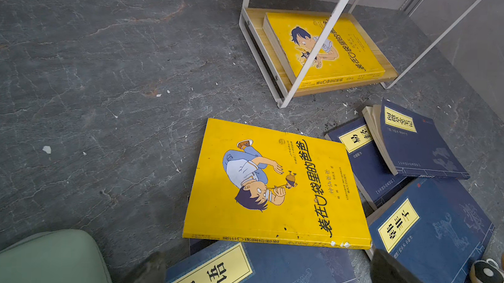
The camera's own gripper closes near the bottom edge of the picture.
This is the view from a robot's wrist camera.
Query: Does the end effector need a leftward or rightward shift to align with the labelled navy book seen at (412, 146)? Reply in plain English.
Result: The side of the gripper that the labelled navy book seen at (412, 146) is on is the right.
Query: how much do we shift the wrist sideways to center the fingers on the yellow book seen at (274, 191)
Reply in plain English.
Result: The horizontal offset in the image from the tool tip to the yellow book seen at (274, 191) is 0.9 cm right.
Query: Question for the scene: gripper goes 40 cm ahead in its facing direction — is the labelled navy book seen at (412, 146) still beyond it?
Result: no
Query: From the fingertips, how far forward (along the gripper axis) is the yellow book seen at (274, 191)? Reply in plain English.
Result: The yellow book seen at (274, 191) lies ahead of the gripper tips, along the gripper axis, by 13.9 cm.
